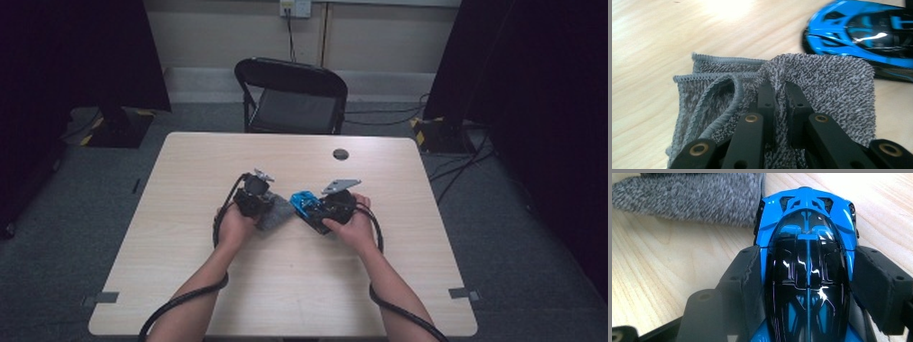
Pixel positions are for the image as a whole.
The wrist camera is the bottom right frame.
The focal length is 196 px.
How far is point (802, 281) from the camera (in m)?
0.083
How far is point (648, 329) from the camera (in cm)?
11.5
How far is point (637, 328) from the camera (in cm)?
11.6
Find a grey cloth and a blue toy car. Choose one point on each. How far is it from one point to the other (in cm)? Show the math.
Grey cloth: pixel (689, 192), depth ≈ 13.4 cm
Blue toy car: pixel (806, 219), depth ≈ 11.5 cm
Gap across the image ≈ 8.3 cm
Depth gap = 13.4 - 11.5 = 1.9 cm
Total distance = √(gap across the image² + depth gap²) = √(8.3² + 1.9²) = 8.5 cm
